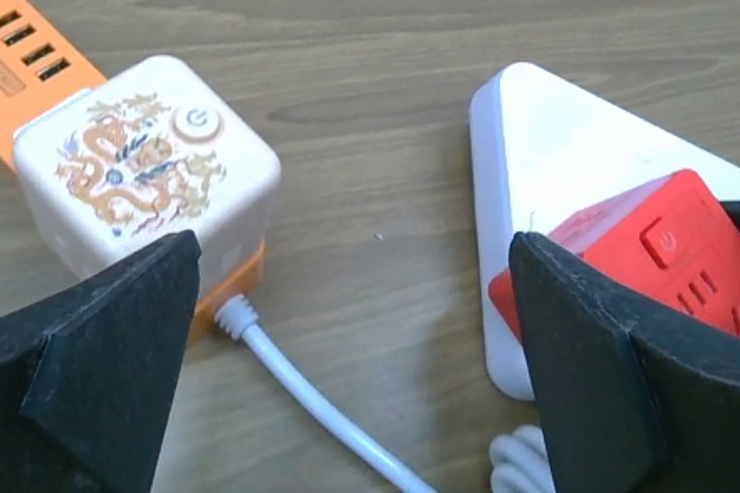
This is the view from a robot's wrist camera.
In the image, the sideways direction away from the white triangular plastic socket block at (556,148) for the gripper is left.
Sliding the glossy red square socket block at (661,238) over to the white triangular plastic socket block at (556,148) would move it in the image in this vertical direction: up.
The gripper backs away from the glossy red square socket block at (661,238) by moving to the left.
